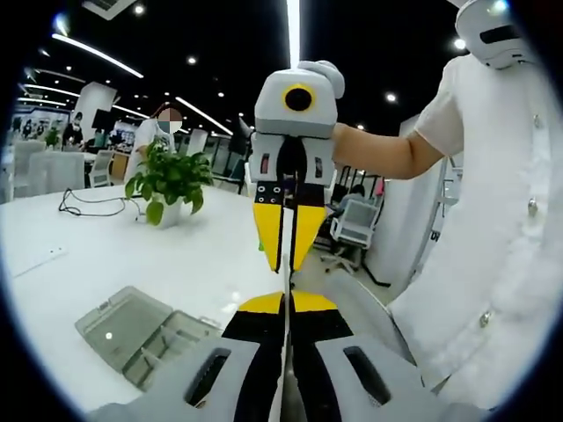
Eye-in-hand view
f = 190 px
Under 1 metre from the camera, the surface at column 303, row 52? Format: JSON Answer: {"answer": false}
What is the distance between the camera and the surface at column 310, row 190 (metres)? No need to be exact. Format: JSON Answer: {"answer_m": 0.14}
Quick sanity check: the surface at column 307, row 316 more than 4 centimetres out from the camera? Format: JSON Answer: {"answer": true}
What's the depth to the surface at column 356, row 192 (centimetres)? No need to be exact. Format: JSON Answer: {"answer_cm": 279}
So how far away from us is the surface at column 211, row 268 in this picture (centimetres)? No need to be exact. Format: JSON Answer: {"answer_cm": 47}
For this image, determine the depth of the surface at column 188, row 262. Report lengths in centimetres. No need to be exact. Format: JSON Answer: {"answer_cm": 45}
